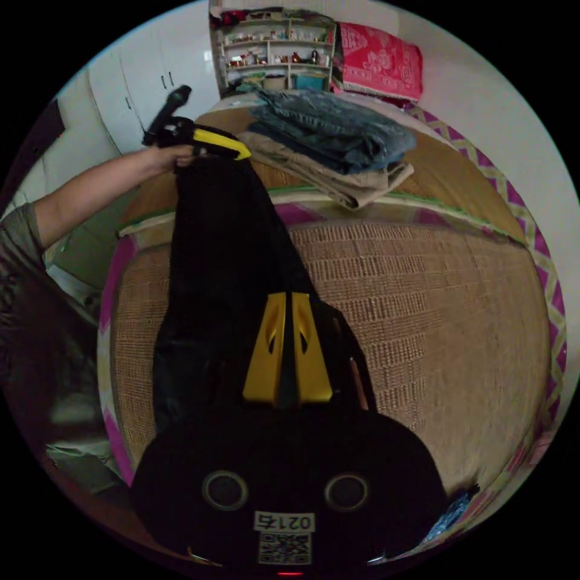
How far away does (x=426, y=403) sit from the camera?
219mm

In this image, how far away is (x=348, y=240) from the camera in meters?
0.324

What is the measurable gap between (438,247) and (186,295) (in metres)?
0.584

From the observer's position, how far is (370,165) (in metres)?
0.266

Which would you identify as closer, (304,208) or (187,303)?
(187,303)

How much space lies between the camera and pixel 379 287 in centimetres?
29.3

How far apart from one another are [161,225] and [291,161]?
1.242 feet

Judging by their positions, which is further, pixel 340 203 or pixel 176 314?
pixel 340 203

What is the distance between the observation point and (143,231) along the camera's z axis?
34.8 cm

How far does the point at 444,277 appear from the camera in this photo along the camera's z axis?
0.306 m

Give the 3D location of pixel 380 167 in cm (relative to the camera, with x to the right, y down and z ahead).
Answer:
(19.6, -27.5, 28.3)

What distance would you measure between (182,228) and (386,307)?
1.451 ft

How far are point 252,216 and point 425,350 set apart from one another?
428 millimetres

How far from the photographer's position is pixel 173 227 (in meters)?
0.344

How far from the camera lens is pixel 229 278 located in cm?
27.8

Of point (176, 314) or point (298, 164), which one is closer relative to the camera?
point (176, 314)

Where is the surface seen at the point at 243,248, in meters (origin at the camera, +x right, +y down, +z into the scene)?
(-0.086, -0.083, 0.296)

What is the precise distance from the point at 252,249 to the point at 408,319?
31.5 cm

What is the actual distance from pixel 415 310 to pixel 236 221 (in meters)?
0.396

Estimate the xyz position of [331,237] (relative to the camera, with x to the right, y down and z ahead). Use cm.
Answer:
(8.2, -11.3, 32.7)

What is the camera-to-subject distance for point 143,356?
24.4 cm
